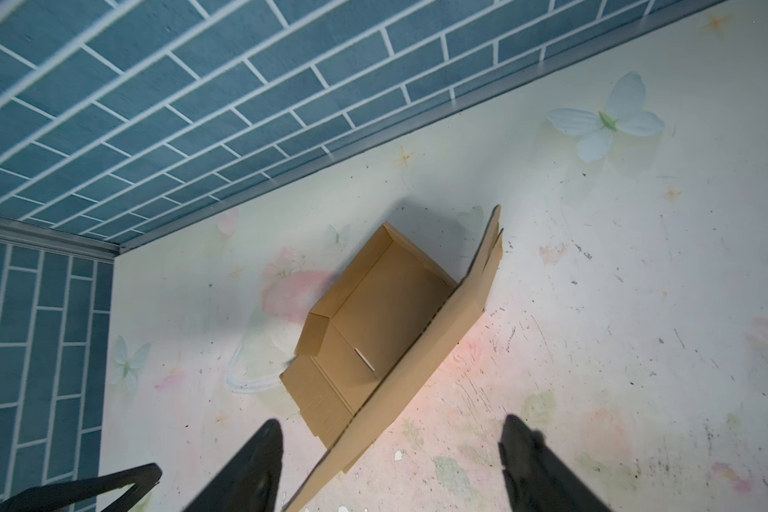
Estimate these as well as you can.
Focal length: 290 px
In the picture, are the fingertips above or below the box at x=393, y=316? below
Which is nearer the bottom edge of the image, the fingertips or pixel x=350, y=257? the fingertips
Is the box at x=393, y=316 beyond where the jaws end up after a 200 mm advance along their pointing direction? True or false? true
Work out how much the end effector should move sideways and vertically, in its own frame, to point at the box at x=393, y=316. 10 mm to the right, then 146 mm down
